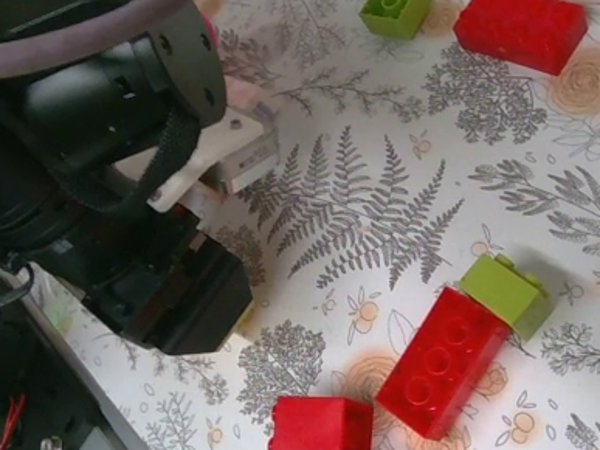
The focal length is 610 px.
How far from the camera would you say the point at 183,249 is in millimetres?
284

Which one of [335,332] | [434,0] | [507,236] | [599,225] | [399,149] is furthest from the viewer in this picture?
[434,0]

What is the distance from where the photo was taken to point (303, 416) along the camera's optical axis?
0.933 feet

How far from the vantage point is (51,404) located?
411 millimetres

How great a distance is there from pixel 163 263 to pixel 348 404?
0.353ft

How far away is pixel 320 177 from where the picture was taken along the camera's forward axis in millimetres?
378

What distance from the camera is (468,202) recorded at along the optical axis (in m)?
0.318

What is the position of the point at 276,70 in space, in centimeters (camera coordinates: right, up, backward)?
(-1.6, 10.9, -43.7)

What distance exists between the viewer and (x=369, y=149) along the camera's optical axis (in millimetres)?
366

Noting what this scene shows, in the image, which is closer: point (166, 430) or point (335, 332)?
point (335, 332)

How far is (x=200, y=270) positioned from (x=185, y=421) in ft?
0.367

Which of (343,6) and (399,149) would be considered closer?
(399,149)

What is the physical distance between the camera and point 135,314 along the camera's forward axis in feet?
0.896

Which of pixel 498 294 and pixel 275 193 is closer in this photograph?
pixel 498 294

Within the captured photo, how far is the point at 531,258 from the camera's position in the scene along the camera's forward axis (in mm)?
289

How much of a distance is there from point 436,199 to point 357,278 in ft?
0.201

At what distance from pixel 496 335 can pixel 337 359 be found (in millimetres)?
92

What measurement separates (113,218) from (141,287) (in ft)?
0.113

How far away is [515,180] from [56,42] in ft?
0.760

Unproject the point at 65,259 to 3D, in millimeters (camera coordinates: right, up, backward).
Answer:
(-101, -15, -266)

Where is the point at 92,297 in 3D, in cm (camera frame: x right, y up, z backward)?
(-9.7, -3.4, -28.5)

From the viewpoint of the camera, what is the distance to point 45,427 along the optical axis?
1.332 feet

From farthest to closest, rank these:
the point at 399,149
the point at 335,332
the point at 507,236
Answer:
1. the point at 399,149
2. the point at 335,332
3. the point at 507,236
